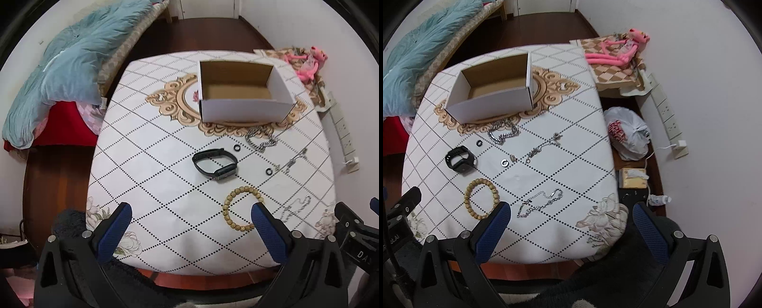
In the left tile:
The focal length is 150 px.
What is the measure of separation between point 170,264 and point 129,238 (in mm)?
89

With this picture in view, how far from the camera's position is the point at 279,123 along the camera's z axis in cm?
26.5

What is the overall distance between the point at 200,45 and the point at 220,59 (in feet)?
3.596

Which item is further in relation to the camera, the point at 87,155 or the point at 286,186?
the point at 87,155

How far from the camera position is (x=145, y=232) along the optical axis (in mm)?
228

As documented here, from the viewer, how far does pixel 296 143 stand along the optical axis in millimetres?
247

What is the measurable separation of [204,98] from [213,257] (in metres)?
0.314

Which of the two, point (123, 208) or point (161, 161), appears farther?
point (161, 161)

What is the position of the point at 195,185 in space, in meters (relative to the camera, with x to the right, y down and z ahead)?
(0.008, 0.043, 0.245)

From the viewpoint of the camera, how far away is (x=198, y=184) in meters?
0.246

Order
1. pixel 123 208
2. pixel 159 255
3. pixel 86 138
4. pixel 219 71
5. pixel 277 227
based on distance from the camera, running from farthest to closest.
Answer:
pixel 86 138 > pixel 219 71 > pixel 159 255 > pixel 123 208 > pixel 277 227

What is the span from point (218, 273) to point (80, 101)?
59.5cm

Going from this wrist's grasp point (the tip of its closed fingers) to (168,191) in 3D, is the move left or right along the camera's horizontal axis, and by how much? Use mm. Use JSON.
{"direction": "left", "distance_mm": 38}

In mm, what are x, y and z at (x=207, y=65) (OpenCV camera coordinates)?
(37, -205, 264)

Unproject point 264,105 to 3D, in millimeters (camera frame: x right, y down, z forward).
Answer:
(129, -97, 217)

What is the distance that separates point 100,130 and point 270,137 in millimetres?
388

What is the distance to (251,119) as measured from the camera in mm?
265

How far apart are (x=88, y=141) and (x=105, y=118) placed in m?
0.352

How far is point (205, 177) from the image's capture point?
249mm

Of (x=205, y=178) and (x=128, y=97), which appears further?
(x=128, y=97)

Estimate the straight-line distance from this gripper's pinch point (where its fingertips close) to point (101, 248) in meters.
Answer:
0.088

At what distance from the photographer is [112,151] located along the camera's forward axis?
28.4 centimetres

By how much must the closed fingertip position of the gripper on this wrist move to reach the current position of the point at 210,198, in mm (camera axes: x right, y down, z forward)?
(34, 28, 106)

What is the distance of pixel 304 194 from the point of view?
0.215 m

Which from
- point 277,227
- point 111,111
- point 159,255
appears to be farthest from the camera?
point 111,111

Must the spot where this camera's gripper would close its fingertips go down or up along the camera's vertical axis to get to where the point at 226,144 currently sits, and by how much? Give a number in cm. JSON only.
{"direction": "up", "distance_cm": 6.5}

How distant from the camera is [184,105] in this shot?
301 millimetres
